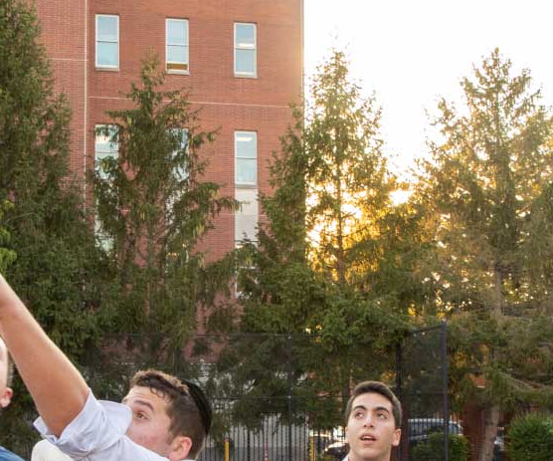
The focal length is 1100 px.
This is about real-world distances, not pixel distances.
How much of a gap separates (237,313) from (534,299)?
9508 mm

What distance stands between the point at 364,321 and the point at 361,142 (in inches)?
269

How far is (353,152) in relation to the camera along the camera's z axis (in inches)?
1311

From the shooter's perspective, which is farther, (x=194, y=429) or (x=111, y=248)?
(x=111, y=248)

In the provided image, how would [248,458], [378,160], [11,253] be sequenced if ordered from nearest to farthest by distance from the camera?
[11,253]
[248,458]
[378,160]

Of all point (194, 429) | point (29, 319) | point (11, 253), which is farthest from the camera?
point (11, 253)

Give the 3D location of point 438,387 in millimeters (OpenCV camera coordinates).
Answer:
(3943, 3848, 27014)

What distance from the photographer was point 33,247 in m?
26.5

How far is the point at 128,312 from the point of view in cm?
2840

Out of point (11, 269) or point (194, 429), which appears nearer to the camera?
point (194, 429)

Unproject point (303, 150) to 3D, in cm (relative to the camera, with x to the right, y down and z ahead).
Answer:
(79, -234, 3326)

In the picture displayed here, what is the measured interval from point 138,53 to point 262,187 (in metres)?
6.32

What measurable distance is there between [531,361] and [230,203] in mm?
10261

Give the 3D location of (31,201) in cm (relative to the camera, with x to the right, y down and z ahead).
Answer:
(-606, -72, 2700)

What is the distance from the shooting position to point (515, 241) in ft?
115

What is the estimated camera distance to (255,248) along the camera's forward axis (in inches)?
1274

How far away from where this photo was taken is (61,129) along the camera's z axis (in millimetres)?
28555

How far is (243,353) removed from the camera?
1081 inches

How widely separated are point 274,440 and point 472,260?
1065 cm

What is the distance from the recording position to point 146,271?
95.0ft

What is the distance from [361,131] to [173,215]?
22.2 ft

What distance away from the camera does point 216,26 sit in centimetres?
3937

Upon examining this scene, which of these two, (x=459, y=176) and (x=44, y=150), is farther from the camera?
(x=459, y=176)
